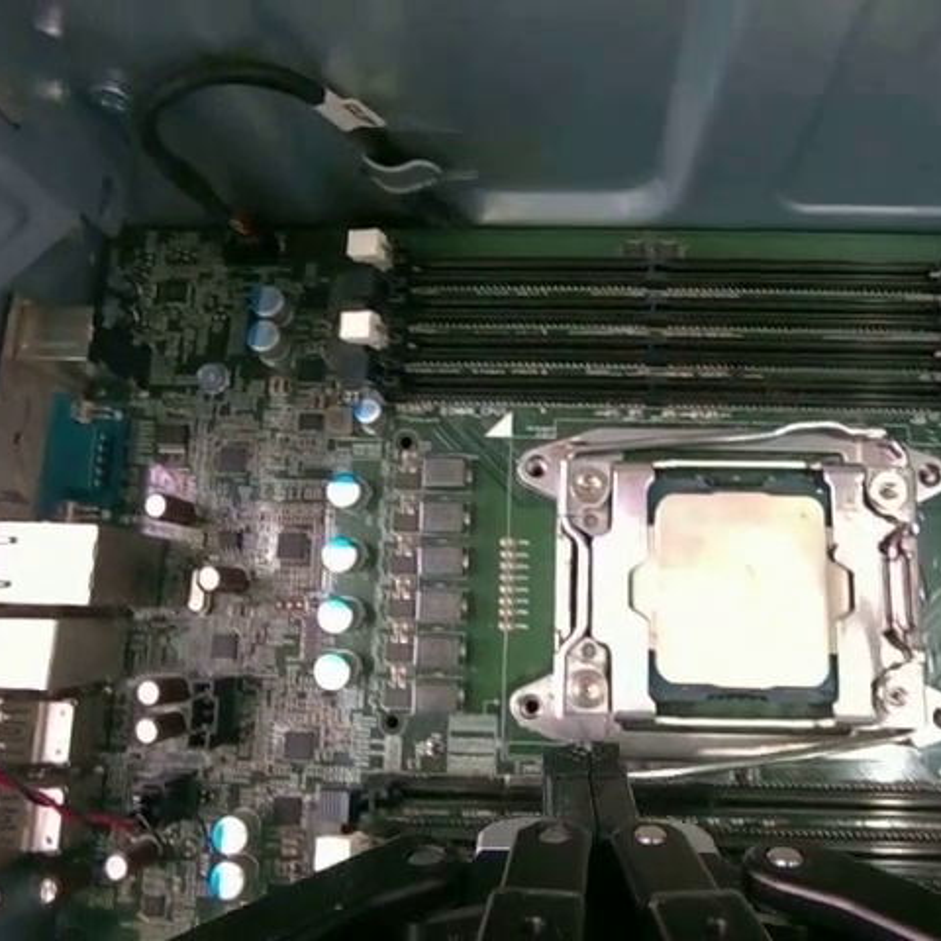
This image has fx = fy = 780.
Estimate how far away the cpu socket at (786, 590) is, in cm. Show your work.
Actual span ≈ 8.3 cm
Edges: (556, 597), (922, 586)
Span in the image = √((922 - 556)² + (597 - 586)²) = 366 px
Depth = focal length × actual span / span in the image = 780 × 8.3 / 366 = 17.7 cm
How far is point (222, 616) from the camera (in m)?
0.18
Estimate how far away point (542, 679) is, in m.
0.18
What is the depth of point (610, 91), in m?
0.15
